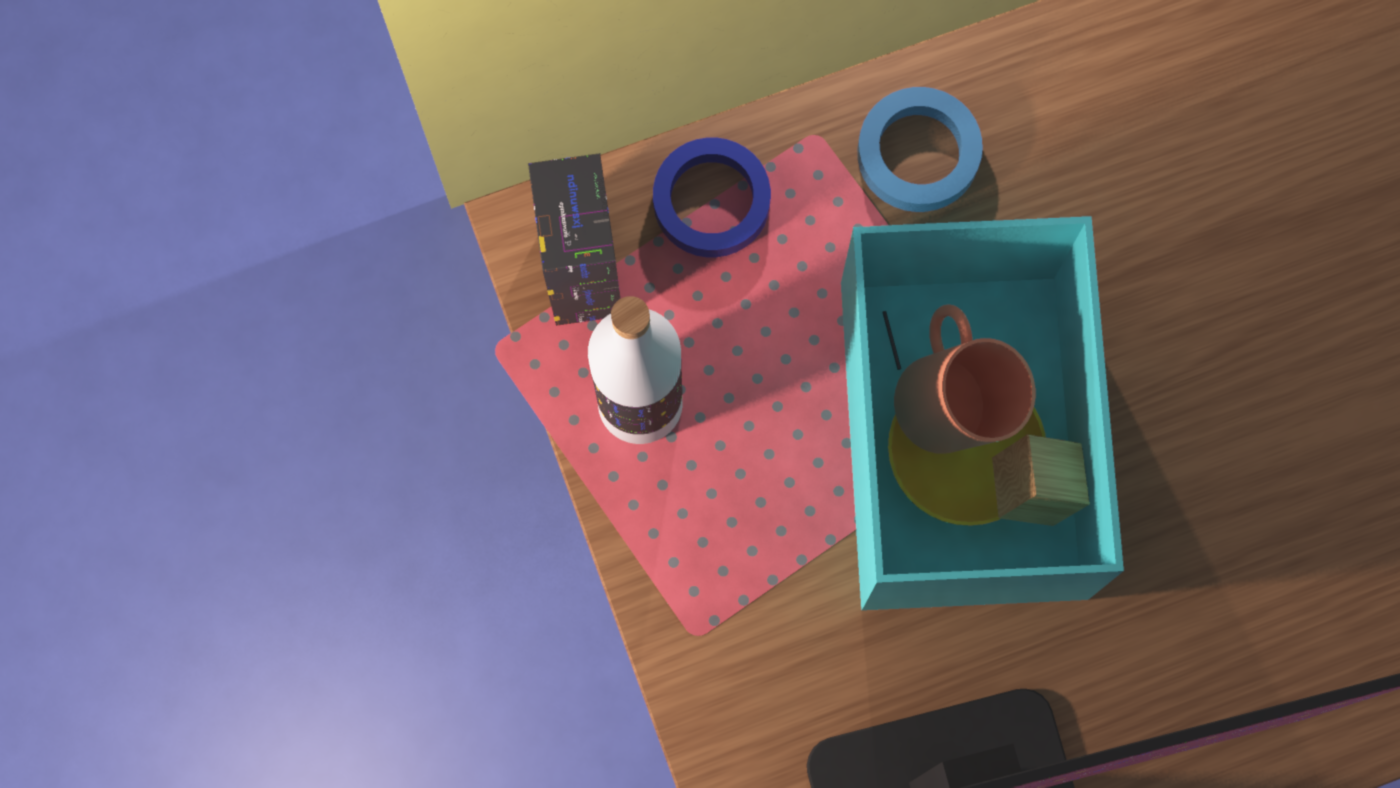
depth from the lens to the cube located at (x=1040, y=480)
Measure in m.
The depth is 1.86 meters.

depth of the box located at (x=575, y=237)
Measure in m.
The depth is 1.85 meters.

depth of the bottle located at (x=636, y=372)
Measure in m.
The depth is 1.79 meters.

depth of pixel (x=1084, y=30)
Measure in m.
The depth is 2.09 meters.

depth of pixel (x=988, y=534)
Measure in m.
The depth is 1.97 meters.

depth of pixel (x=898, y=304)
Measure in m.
The depth is 2.02 meters.

